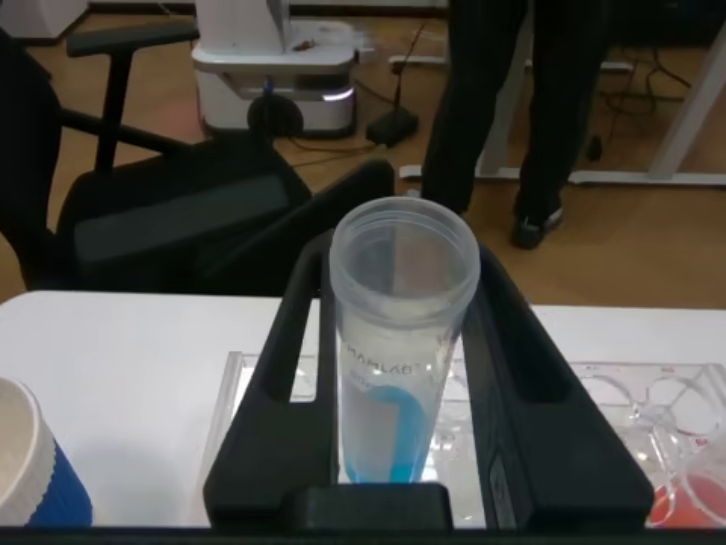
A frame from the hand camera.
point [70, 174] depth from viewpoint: 168.9 cm
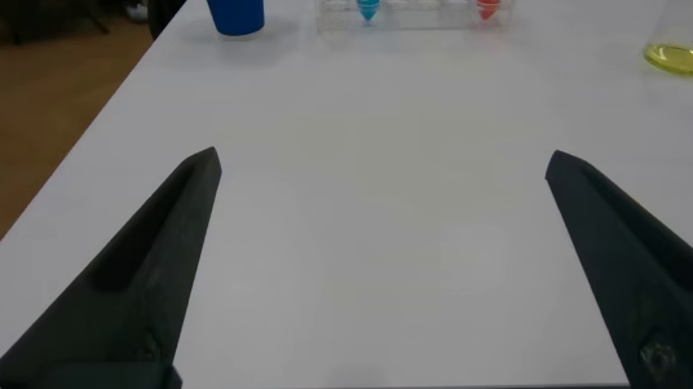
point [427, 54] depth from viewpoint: 46.7 cm
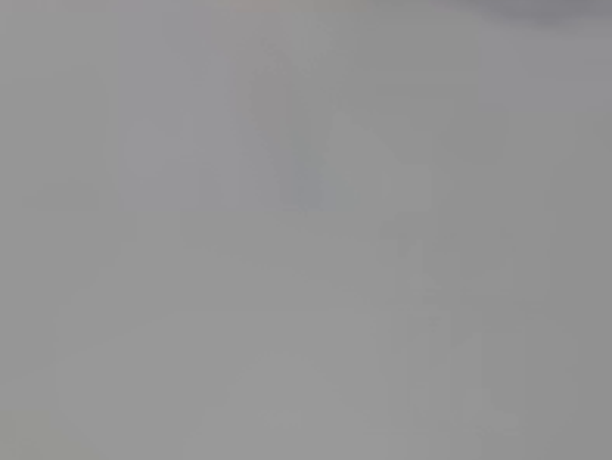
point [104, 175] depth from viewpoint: 37.1 cm
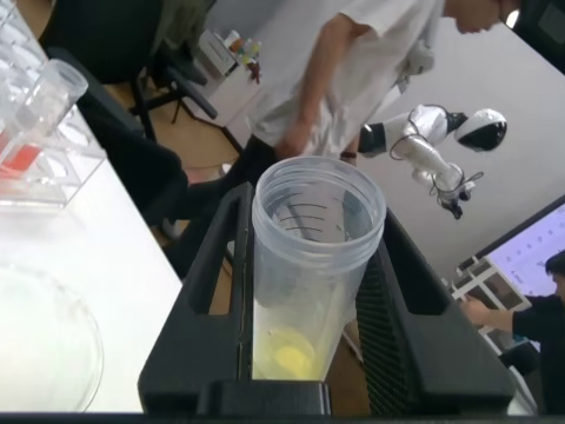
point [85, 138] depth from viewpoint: 34.9 cm
